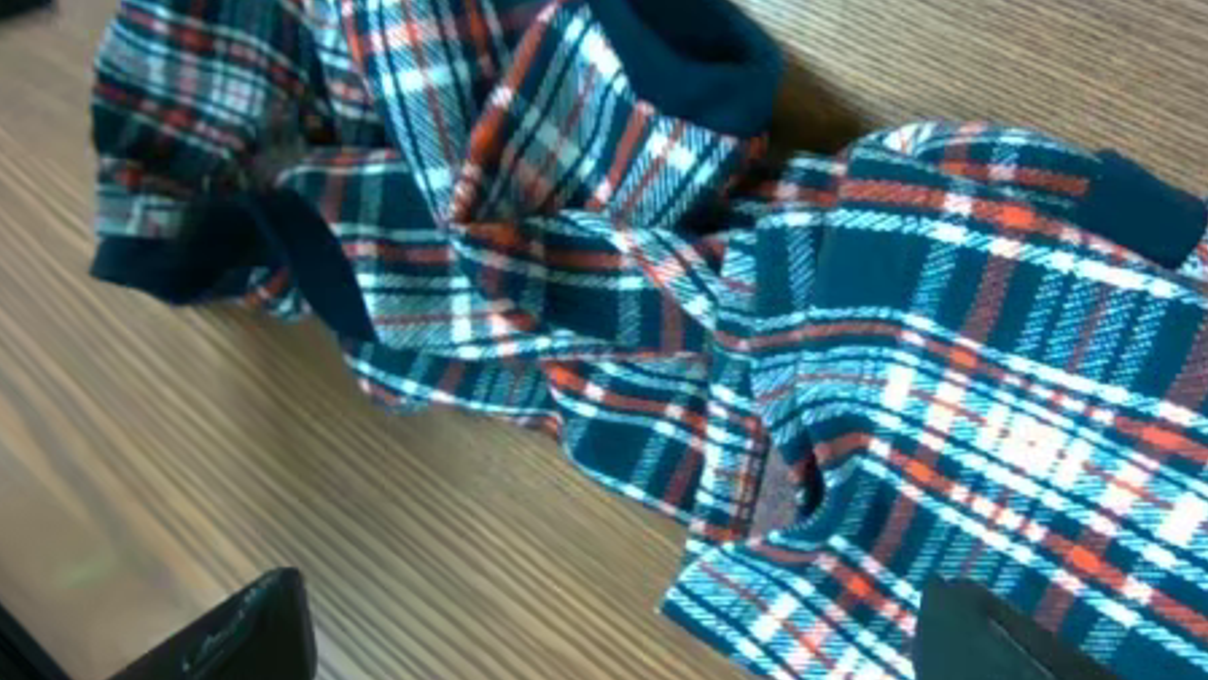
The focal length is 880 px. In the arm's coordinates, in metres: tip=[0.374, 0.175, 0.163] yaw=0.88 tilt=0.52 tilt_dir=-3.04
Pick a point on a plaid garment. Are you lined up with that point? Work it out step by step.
Plaid garment: pixel (770, 377)
Going straight down, the gripper lands at: (842, 401)
Offset right in the picture: about -0.020 m
Offset up in the picture: about 0.004 m
Picture right, in the arm's axes = (cos(yaw), sin(yaw)) = (cos(0.88), sin(0.88)) = (0.637, 0.771)
Picture up, in the arm's axes = (-sin(yaw), cos(yaw)) = (-0.771, 0.637)
Move = offset right * picture right + offset up * picture up = -0.020 * (0.637, 0.771) + 0.004 * (-0.771, 0.637) = (-0.016, -0.013) m
Goal = tip + move = (0.374, 0.175) + (-0.016, -0.013) = (0.358, 0.162) m
Distance to move = sqrt((-0.016)^2 + (-0.013)^2) = 0.021 m
Lined up (within 0.02 m)? 0.021 >= 0.02, so no
